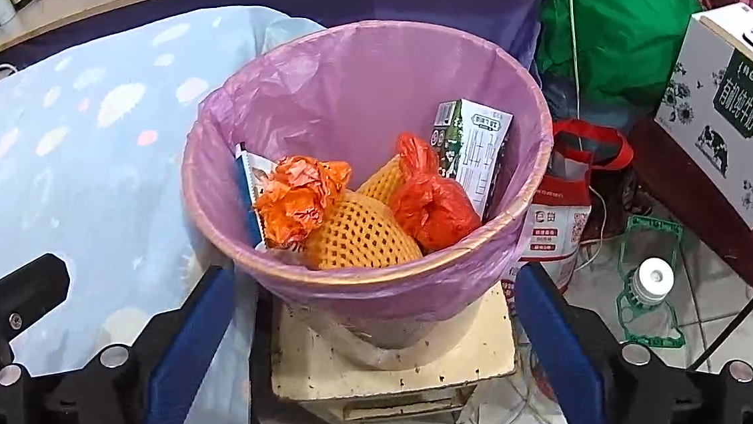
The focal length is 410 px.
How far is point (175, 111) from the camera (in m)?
0.342
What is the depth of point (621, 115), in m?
0.657
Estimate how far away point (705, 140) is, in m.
0.497
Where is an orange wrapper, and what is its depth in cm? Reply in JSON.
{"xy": [303, 188], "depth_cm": 23.5}
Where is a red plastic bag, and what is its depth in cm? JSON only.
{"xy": [432, 209], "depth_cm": 25.3}
